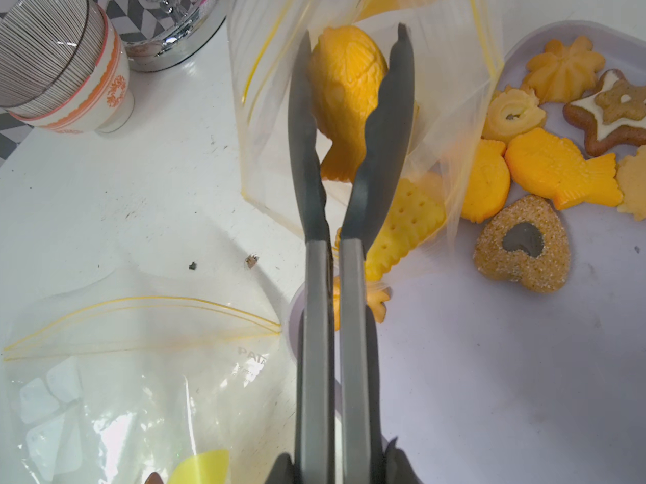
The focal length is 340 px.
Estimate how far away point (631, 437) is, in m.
0.162
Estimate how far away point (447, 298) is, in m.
0.203
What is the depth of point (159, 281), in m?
0.267
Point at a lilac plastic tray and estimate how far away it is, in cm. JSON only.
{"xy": [585, 412], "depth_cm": 16.9}
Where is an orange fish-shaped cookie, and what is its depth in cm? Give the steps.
Pixel: (551, 170)
Edges: (553, 204), (575, 144)
Size in pixels = √((575 - 553)² + (204 - 144)²) = 64 px
Actual size ≈ 3.4 cm
Depth = focal length · actual size / size in pixels = 340 · 3.4 / 64 = 18.1 cm
